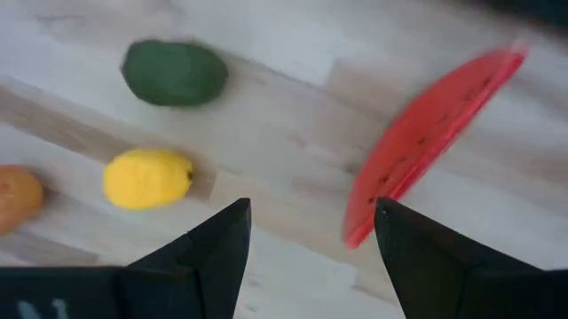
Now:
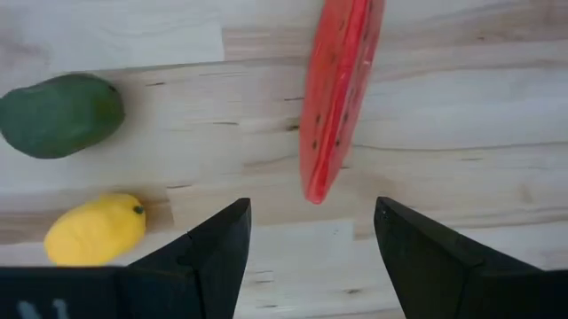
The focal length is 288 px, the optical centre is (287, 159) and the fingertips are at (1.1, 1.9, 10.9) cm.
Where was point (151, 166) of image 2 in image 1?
[216, 143]
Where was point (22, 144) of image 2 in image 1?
[139, 84]
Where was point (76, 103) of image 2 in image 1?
[196, 71]
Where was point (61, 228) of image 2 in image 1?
[128, 163]
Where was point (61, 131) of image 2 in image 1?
[172, 87]
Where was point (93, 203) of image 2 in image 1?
[161, 153]
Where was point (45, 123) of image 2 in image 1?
[164, 76]
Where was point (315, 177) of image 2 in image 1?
[359, 228]
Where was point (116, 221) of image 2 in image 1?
[171, 178]
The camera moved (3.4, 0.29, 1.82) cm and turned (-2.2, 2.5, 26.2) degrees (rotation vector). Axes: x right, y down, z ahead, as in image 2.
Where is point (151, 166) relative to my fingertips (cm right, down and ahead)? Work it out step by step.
Same point in image 1: (216, 143)
Lens distortion: small
With the camera's turn undone = (216, 143) rotated by (2.2, -2.5, -26.2) degrees = (201, 168)
Parallax in x = 201 - 151 = 50 px
Pixels from centre = 201 - 287 = -86 px
Depth = (focal length · move right - pixels from centre · move ahead) / parallax = (288 · 3.4 - (-86) · 1.82) / 50 = (979.2 - (-156.52)) / 50 = 1135.72 / 50 = 22.7 cm
Right of the camera = (x - centre x) · depth / focal length = (151 - 287) · 22.7 / 288 = -10.7 cm
Down from the camera = (y - centre y) · depth / focal length = (166 - 159) · 22.7 / 288 = 0.6 cm
Offset = (right, down, depth) - fingertips = (-10.7, 0.6, 22.7) - (1.1, 1.9, 10.9) = (-11.8, -1.3, 11.8) cm
If I closed now, would that point be between the fingertips? no
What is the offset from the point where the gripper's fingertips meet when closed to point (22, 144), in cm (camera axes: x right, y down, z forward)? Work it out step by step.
Same point in image 1: (139, 84)
Lens distortion: small
With the camera's turn undone = (139, 84) rotated by (2.2, -2.5, -26.2) degrees = (101, 149)
Parallax in x = 101 - 22 = 79 px
Pixels from centre = 101 - 287 = -186 px
Depth = (focal length · move right - pixels from centre · move ahead) / parallax = (288 · 3.4 - (-186) · 1.82) / 79 = (979.2 - (-338.52)) / 79 = 1317.72 / 79 = 16.7 cm
Right of the camera ≈ -15.7 cm
Down from the camera ≈ -0.9 cm
Offset = (right, down, depth) - fingertips = (-15.7, -0.9, 16.7) - (1.1, 1.9, 10.9) = (-16.8, -2.8, 5.8) cm
If I closed now, would that point be between the fingertips? no
